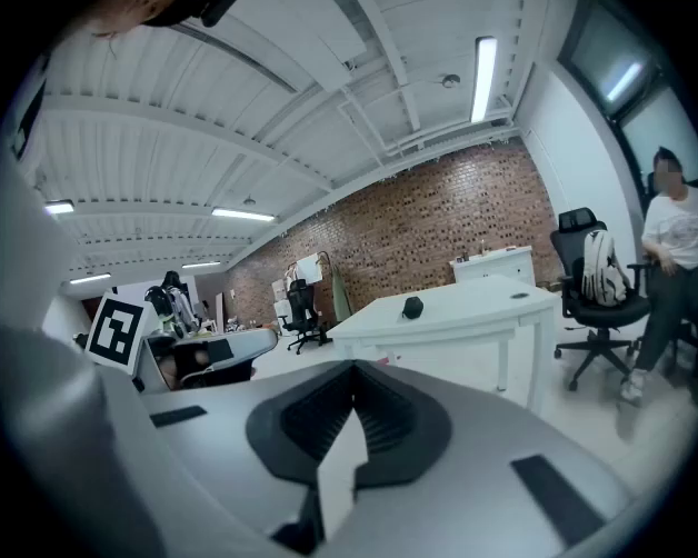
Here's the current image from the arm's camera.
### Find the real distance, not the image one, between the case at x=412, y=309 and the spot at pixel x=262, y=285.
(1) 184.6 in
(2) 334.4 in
1

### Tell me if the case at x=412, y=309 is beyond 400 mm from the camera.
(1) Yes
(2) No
1

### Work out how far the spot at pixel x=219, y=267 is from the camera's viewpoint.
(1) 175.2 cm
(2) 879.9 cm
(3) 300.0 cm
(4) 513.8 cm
4

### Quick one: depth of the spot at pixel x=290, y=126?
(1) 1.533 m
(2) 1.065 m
1

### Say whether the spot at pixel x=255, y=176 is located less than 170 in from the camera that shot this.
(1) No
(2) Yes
2

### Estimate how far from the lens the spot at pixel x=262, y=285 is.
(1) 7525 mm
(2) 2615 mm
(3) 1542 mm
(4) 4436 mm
4

